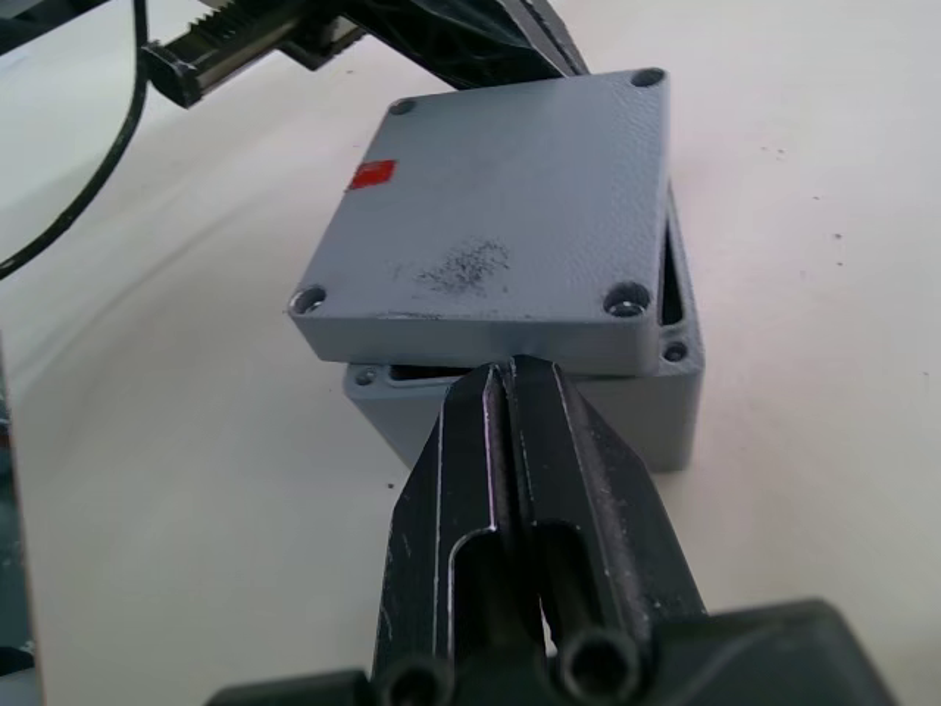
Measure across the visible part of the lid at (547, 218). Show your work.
Actual size: about 6.7 cm
Edge pixels: (339, 208), (667, 224)
Size in pixels = sqrt((667 - 339)^2 + (224 - 208)^2) = 328 px
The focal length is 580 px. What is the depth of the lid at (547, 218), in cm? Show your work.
Distance = focal length * actual size / size in pixels = 580 * 6.7 / 328 = 11.8 cm
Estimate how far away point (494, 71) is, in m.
0.14
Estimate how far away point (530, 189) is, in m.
0.11
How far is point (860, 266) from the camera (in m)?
0.15
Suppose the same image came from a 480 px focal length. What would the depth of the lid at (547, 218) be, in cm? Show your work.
Distance = focal length * actual size / size in pixels = 480 * 6.7 / 328 = 9.8 cm
